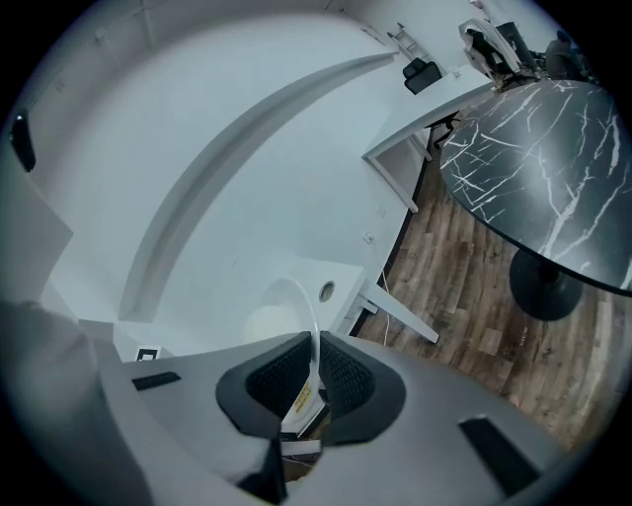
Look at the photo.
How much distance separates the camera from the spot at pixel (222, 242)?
Around 722 millimetres
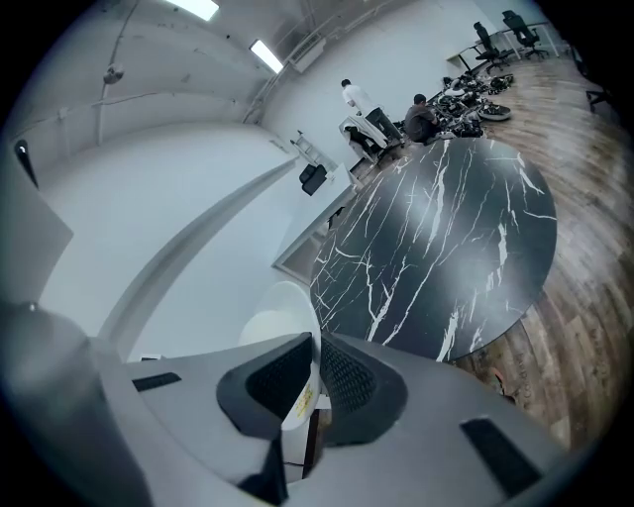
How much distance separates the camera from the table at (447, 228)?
Around 250 millimetres
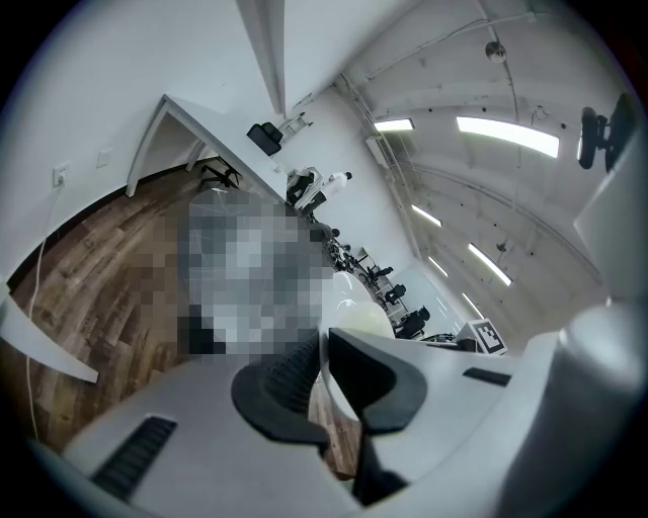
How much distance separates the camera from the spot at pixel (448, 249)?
Around 5156 millimetres
